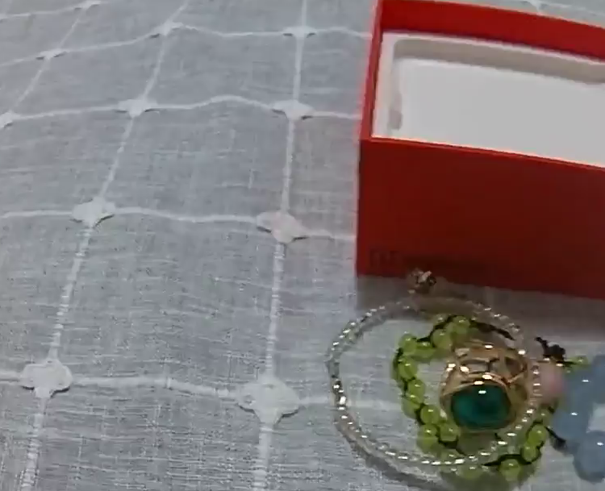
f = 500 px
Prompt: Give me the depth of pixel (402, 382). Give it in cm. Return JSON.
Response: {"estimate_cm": 17.0}

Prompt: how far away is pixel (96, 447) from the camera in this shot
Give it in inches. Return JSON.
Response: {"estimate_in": 6.3}

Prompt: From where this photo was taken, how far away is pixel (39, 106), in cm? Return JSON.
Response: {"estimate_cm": 31.8}

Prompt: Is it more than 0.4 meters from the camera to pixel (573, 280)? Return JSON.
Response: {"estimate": false}

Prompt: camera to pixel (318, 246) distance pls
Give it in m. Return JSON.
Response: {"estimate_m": 0.214}

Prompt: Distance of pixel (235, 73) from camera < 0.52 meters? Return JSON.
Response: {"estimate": true}

